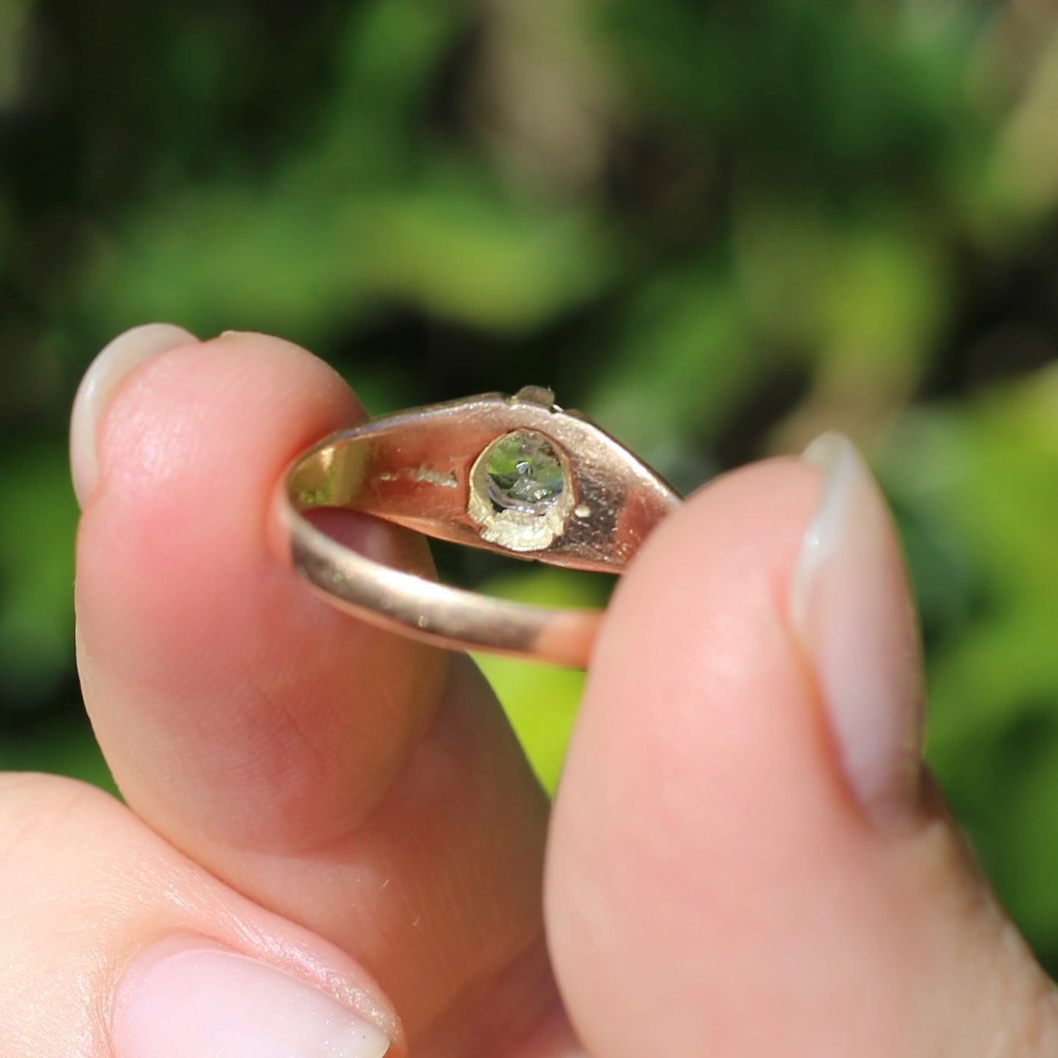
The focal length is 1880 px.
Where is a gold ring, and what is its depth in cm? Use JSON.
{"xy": [476, 504], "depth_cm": 8.6}
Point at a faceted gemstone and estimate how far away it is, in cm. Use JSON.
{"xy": [525, 473], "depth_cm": 8.4}
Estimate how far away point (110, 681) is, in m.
0.08
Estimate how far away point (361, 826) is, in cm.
8.7
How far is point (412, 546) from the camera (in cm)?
8.5
